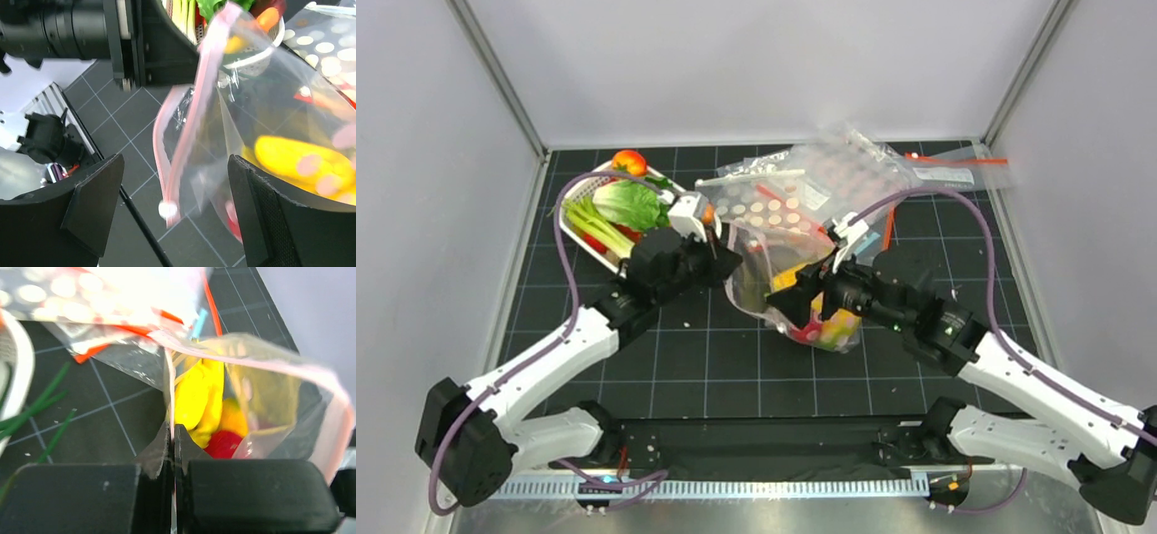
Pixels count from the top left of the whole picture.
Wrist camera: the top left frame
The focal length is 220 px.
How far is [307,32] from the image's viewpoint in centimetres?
44.2

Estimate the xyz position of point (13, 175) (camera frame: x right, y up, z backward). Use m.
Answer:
(-0.443, -0.112, -0.577)

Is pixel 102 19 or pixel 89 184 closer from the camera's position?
pixel 89 184

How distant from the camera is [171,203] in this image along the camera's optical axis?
0.201 metres

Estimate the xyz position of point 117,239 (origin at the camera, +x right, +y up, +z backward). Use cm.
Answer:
(-11.5, -20.0, -40.6)

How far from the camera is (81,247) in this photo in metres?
0.087

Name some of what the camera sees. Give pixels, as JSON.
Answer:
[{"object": "zipper", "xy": [207, 77]}]

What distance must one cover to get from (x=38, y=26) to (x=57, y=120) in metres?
0.298

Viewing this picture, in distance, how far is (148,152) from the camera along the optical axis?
46.5cm

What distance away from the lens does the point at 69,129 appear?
56.9cm

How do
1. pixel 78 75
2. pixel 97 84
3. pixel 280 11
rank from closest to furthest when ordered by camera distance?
pixel 280 11
pixel 97 84
pixel 78 75

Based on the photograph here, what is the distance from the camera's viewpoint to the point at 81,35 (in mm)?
183

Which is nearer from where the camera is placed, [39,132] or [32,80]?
[39,132]

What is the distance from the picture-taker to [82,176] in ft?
0.312

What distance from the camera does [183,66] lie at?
0.215 metres

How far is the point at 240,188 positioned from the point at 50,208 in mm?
91

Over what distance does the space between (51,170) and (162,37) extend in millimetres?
489

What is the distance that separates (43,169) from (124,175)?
0.242 meters
